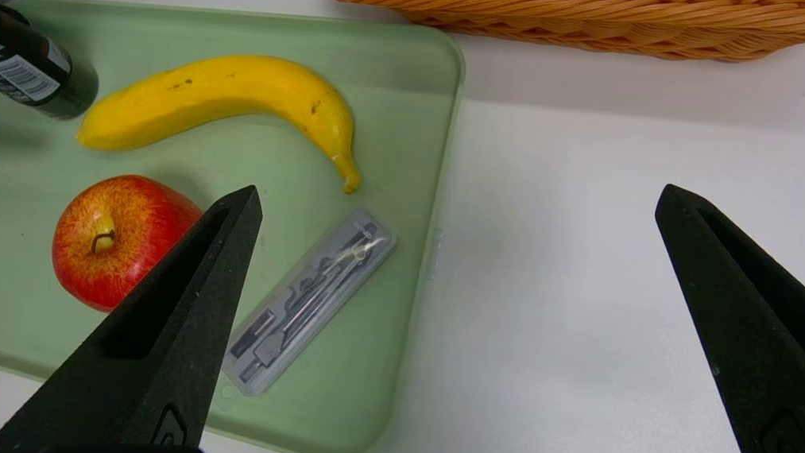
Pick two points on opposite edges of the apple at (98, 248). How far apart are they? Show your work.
True span ≈ 7.3 cm
Endpoints: (63, 286), (161, 183)
Span in the image = √((161 - 63)² + (286 - 183)²) = 142 px
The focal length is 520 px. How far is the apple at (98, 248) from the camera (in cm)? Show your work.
Depth = focal length × true span / span in the image = 520 × 7.3 / 142 = 26.7 cm
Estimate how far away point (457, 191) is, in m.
0.32
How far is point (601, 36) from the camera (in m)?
0.30
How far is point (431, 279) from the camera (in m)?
0.30
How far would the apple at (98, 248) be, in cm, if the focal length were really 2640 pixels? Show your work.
Depth = focal length × true span / span in the image = 2640 × 7.3 / 142 = 135.7 cm
